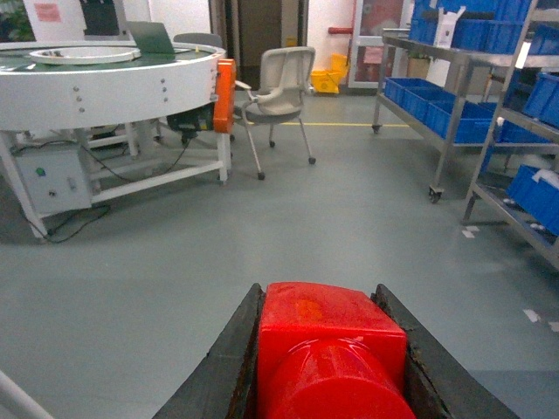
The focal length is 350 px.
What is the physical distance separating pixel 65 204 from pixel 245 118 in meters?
1.27

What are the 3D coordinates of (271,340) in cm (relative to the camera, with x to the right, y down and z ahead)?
(-0.3, 2.5, 7.3)

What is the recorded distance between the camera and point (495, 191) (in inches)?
78.33

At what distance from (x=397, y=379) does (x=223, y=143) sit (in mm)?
2372

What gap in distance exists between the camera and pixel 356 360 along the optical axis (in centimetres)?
6.8

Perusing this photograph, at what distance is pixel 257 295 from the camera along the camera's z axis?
0.09m

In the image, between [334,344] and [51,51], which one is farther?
[51,51]

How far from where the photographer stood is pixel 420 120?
2.56 meters

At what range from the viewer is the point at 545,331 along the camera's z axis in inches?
55.65

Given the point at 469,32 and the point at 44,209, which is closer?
the point at 44,209

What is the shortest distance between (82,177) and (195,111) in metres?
0.73

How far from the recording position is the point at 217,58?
81.46 inches

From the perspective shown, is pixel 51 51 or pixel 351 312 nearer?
pixel 351 312

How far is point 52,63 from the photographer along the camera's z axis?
6.345 ft

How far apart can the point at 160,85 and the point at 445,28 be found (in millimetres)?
1895

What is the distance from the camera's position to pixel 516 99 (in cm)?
172.2

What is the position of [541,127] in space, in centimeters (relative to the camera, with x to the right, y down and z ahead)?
(109.4, -39.3, 148.0)

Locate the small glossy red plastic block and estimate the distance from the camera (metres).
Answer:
(331, 349), 0.071 metres
